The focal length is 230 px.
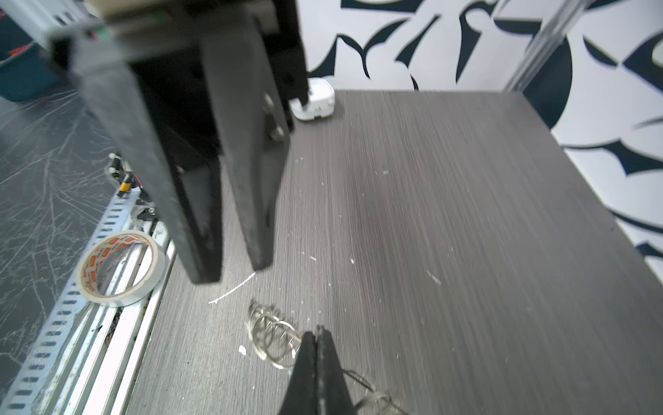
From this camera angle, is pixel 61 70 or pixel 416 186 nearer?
pixel 61 70

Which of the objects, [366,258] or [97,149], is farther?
[97,149]

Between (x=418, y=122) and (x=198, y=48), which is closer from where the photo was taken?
(x=198, y=48)

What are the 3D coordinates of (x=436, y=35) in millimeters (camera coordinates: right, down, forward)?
(276, -375, 531)

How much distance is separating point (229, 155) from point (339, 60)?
0.599m

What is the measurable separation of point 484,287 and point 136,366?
1.485ft

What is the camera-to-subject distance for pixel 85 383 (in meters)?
0.257

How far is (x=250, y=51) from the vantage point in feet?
0.266

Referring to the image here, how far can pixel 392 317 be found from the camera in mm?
301

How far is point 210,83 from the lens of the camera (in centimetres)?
8.1

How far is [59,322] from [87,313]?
31 millimetres

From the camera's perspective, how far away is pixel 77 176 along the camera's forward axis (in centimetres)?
39.8

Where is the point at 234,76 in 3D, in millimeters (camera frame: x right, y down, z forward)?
(-29, -44, 81)

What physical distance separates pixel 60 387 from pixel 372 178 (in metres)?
0.477

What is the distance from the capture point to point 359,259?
0.340 m

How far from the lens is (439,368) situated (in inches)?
10.79

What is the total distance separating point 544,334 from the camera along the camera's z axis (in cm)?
29.5
